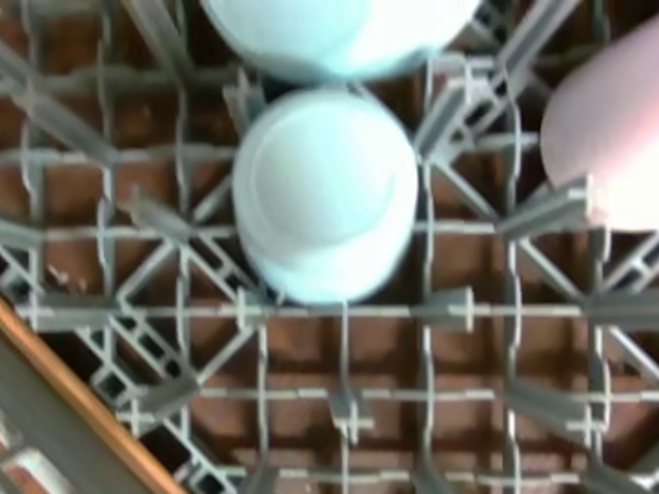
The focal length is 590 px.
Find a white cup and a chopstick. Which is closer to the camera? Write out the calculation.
White cup: at (323, 192), depth ≈ 18.0 cm
Chopstick: at (75, 394), depth ≈ 27.4 cm
Depths: 18.0 < 27.4
Closer to the camera: white cup
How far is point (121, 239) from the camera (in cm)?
29.0
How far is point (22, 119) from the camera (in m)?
0.300
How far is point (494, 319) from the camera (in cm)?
27.9
